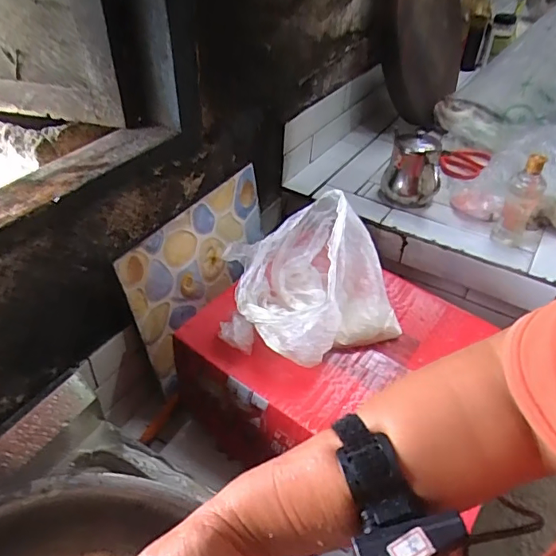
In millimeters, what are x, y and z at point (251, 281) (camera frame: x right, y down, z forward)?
(-32, 4, 597)

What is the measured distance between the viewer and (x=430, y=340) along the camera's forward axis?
26.58 inches

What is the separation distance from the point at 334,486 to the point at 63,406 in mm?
382

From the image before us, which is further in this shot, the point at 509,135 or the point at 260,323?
the point at 509,135

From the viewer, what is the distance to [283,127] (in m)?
0.837

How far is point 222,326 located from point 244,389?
0.271 ft

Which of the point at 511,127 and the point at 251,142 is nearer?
the point at 251,142

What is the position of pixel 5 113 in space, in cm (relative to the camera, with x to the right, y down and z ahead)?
(-38.2, -23.0, 68.9)

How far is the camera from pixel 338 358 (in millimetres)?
642

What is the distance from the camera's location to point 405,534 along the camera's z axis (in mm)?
294

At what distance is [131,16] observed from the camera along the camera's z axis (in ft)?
1.831

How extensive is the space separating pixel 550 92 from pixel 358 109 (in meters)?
0.375

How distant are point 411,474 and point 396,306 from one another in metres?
0.429

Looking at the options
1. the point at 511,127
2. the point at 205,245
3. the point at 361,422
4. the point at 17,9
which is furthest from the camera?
the point at 511,127

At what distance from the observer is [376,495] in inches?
12.14

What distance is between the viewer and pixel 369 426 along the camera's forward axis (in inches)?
13.14

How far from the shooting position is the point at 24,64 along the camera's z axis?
62.4cm

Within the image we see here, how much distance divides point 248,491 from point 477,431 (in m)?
0.153

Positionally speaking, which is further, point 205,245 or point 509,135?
point 509,135

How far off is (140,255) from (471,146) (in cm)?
76.1

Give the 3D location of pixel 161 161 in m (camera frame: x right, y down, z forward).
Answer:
(-0.144, -0.144, 0.608)

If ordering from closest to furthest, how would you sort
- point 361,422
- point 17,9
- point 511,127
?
1. point 361,422
2. point 17,9
3. point 511,127

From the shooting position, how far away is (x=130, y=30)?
0.570 m
